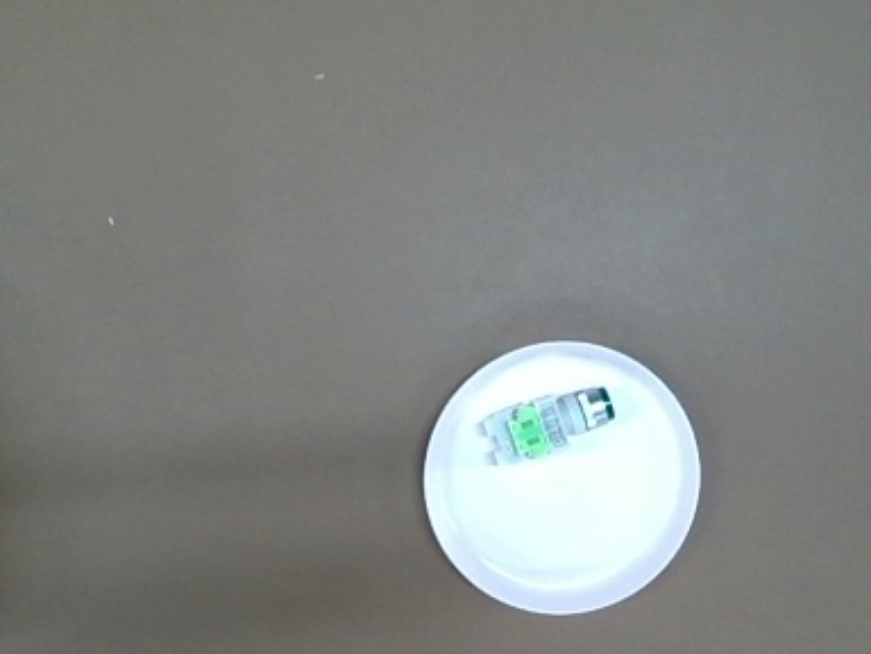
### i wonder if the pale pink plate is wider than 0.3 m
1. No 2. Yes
1. No

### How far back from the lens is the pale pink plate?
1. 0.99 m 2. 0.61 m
2. 0.61 m

